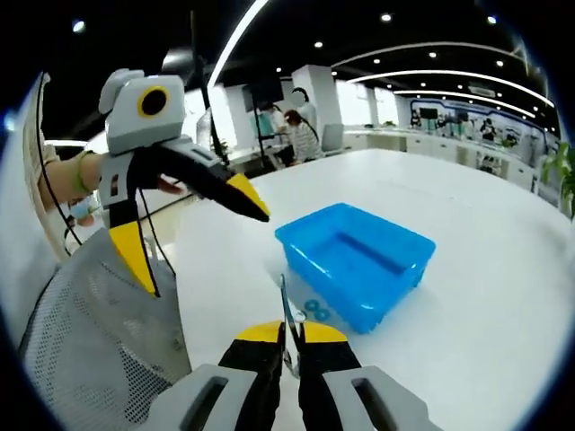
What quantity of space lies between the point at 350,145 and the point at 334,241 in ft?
11.052

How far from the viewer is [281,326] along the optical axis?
98 mm

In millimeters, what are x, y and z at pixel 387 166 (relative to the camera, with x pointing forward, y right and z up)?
(645, 384, 251)

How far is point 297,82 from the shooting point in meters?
3.337

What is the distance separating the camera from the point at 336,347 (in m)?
0.071

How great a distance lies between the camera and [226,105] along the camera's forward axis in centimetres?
346.9

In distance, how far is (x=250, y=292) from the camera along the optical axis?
231 mm

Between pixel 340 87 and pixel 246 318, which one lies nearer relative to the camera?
pixel 246 318

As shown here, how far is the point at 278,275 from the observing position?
252mm

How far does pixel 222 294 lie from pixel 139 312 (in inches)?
4.80

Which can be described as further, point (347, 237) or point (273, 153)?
point (273, 153)

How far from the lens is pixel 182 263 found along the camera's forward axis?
312 mm

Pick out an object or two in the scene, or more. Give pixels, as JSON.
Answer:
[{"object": "tweezers", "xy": [285, 310]}]

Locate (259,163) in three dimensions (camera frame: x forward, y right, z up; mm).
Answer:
(2660, -458, 986)

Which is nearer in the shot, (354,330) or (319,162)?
(354,330)

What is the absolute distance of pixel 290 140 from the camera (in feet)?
6.939

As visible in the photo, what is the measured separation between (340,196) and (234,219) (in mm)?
265

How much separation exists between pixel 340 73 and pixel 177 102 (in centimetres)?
559.3
